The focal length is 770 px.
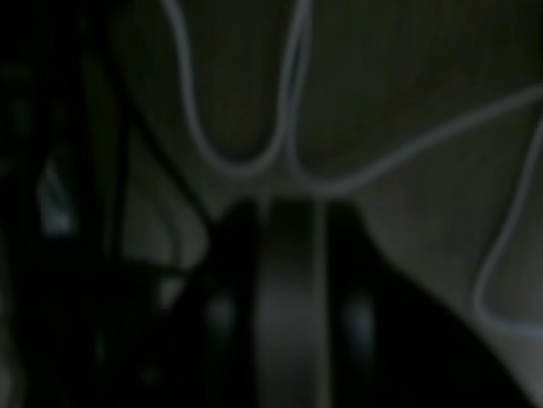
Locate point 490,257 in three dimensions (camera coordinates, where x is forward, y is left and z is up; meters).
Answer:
(0.337, -0.097, -0.024)

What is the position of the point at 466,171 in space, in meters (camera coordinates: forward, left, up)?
(0.332, -0.084, 0.013)

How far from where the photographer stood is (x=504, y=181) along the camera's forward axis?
0.333m

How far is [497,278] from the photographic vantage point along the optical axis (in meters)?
0.339

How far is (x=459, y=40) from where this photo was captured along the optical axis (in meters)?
0.326

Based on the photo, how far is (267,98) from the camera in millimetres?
325

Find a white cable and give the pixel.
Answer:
(512, 219)

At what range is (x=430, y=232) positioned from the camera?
0.333 m

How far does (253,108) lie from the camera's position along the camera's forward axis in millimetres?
325

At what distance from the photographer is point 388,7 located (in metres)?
0.324

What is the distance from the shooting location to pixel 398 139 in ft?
1.079
